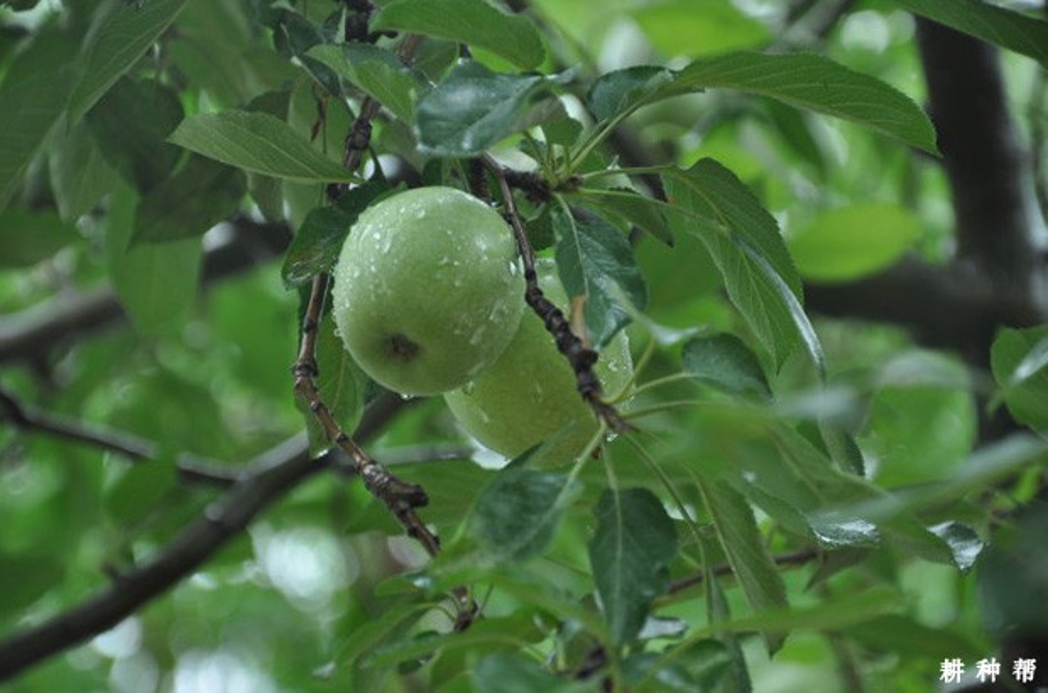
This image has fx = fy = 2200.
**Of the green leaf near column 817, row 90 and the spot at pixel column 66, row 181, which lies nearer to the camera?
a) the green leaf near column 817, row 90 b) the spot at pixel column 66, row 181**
a

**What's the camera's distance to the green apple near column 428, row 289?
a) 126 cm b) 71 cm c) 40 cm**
b

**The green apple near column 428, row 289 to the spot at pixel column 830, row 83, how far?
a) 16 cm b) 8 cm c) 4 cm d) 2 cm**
a

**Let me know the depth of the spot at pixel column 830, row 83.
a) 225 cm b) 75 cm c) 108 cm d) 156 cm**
b

